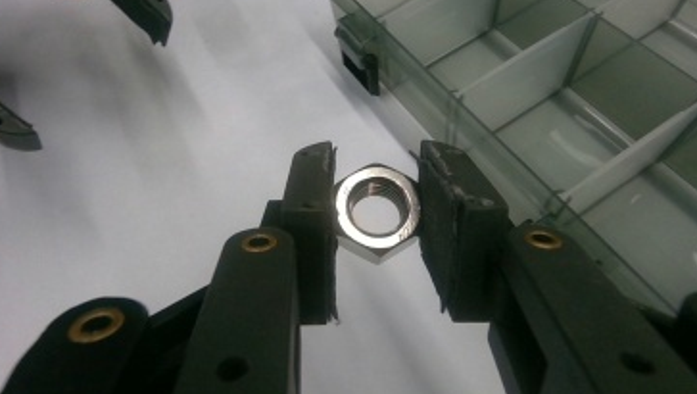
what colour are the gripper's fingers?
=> the gripper's fingers are black.
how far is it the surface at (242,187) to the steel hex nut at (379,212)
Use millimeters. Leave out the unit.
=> 64
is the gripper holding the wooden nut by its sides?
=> yes, but it's metal, not wooden
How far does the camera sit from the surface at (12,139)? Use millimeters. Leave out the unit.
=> 152
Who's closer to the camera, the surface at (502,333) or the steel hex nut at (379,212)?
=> surface at (502,333)
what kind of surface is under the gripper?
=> a plain, whitish flat surface
